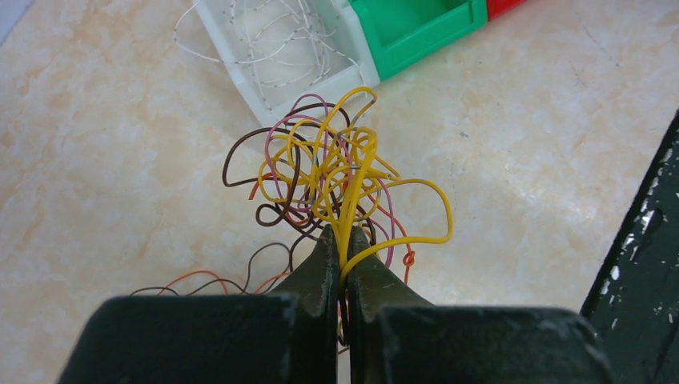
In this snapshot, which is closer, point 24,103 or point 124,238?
point 124,238

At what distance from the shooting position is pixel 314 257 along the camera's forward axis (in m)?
0.108

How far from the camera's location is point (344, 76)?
0.318 meters

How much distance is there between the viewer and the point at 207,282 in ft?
1.122

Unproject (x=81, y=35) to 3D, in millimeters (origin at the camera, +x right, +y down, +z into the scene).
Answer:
(-317, -188, 411)

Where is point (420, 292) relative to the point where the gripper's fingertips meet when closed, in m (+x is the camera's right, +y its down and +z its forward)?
(0.071, 0.075, 0.174)

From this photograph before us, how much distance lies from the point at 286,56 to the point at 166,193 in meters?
0.195

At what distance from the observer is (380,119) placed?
14.07 inches

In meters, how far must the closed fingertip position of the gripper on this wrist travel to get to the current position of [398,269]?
0.194

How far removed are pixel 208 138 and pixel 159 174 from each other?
0.064 meters

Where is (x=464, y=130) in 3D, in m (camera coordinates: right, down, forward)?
(0.120, -0.062, 0.347)

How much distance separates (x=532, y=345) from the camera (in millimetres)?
31

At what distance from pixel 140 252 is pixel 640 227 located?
48.5cm

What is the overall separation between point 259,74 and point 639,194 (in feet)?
1.300

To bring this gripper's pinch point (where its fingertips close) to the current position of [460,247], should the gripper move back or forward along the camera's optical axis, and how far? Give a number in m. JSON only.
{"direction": "forward", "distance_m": 0.178}

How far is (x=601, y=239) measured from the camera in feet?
1.040

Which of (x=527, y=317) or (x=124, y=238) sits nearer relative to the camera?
(x=527, y=317)

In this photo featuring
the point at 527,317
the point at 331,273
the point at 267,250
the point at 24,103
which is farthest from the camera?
the point at 24,103

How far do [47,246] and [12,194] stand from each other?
7.7 centimetres

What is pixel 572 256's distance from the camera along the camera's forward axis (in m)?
0.317

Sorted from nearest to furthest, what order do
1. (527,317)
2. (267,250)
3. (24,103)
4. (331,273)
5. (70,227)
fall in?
(527,317) < (331,273) < (267,250) < (70,227) < (24,103)

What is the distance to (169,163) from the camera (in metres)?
0.369

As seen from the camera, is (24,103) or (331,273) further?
(24,103)

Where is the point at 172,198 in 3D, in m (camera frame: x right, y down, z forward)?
(-0.181, 0.006, 0.362)

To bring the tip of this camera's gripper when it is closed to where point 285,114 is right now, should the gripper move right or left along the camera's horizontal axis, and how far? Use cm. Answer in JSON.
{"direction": "left", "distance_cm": 5.5}

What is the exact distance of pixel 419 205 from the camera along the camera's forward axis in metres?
0.338

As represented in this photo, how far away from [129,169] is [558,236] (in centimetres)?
44.2
